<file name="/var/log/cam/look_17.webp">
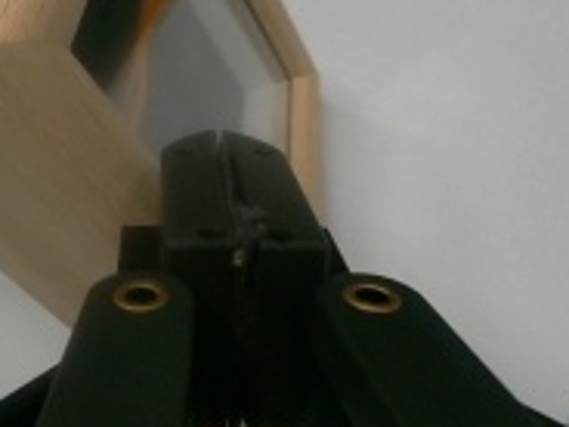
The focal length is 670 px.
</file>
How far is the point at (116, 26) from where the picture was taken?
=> 0.117 m
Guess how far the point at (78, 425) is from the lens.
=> 0.054 m
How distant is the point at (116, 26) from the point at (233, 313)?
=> 0.064 m
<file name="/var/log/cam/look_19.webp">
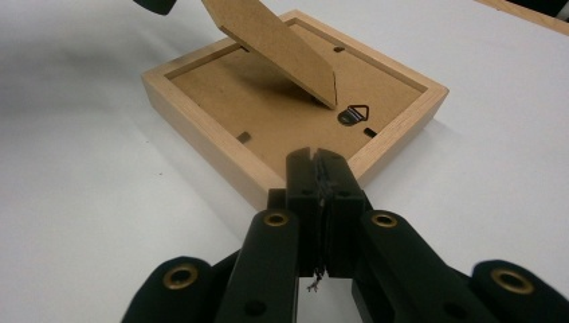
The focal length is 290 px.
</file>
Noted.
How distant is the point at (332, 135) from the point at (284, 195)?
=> 0.063 m
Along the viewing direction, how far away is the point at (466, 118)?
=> 0.194 m
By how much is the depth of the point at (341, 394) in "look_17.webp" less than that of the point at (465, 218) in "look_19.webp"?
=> 0.077 m
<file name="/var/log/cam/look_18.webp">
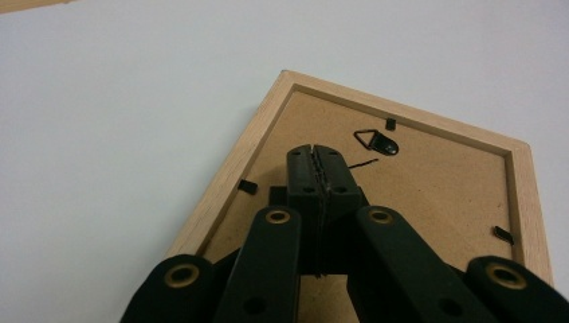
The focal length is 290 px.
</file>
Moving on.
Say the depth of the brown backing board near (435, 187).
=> 0.122 m
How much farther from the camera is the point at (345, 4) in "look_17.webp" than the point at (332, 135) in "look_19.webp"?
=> 0.132 m
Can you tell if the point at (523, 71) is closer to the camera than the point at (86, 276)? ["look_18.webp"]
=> no
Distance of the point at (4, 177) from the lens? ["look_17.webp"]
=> 0.084 m
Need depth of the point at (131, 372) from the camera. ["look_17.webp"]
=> 0.060 m
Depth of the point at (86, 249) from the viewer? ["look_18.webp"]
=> 0.120 m
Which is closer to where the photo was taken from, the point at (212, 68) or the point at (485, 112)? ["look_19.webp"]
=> the point at (212, 68)
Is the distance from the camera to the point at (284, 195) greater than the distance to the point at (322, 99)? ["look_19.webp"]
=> no
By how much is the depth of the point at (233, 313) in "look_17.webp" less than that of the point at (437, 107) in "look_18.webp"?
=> 0.105 m
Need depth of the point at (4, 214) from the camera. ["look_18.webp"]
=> 0.127 m
